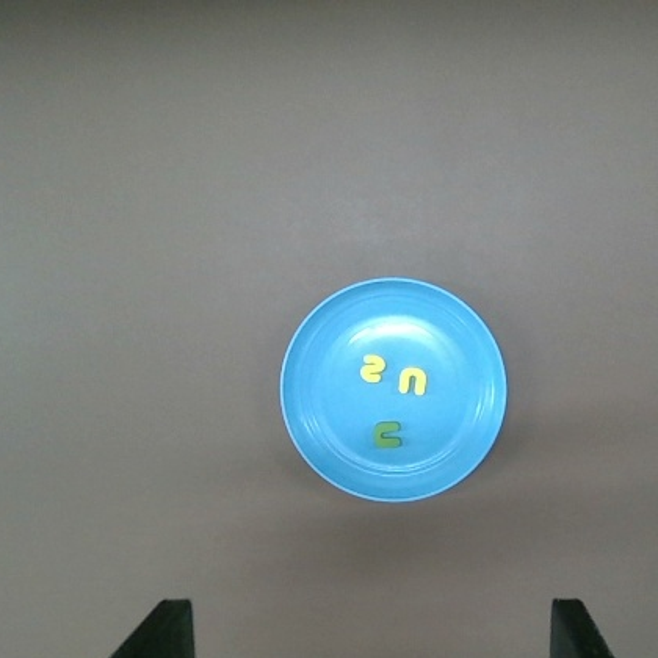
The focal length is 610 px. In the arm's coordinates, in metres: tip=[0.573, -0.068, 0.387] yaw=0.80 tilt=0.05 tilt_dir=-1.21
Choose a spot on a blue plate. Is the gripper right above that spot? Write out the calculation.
Blue plate: at (395, 387)
Spot straight below the gripper: (410, 394)
Error right in the image ≈ -0.013 m
Error up in the image ≈ 0.007 m
Image right, in the arm's axes = (cos(yaw), sin(yaw)) = (cos(0.80), sin(0.80)) = (0.697, 0.717)
Image up, in the arm's axes = (-sin(yaw), cos(yaw)) = (-0.717, 0.697)
Move = error right * image right + error up * image up = -0.013 * (0.697, 0.717) + 0.007 * (-0.717, 0.697) = (-0.014, -0.004) m
Target = tip + move = (0.573, -0.068) + (-0.014, -0.004) = (0.559, -0.072) m
Distance to move = sqrt((-0.014)^2 + (-0.004)^2) = 0.015 m
Lined up (within 0.02 m)? 0.015 < 0.02, so yes
